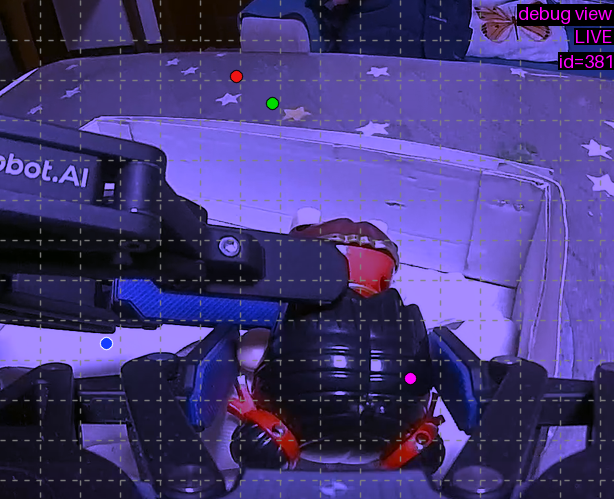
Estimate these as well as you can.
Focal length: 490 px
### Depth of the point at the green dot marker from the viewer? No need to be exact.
About 0.43 m from the camera.

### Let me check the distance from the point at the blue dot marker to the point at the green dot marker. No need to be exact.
It comes to 0.28 m.

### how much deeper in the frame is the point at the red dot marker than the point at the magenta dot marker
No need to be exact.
Roughly 0.38 m.

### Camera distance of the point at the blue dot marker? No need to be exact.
The camera is 0.24 m from the point at the blue dot marker.

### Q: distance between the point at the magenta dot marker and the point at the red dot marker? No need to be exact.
Roughly 0.45 m in a straight line.

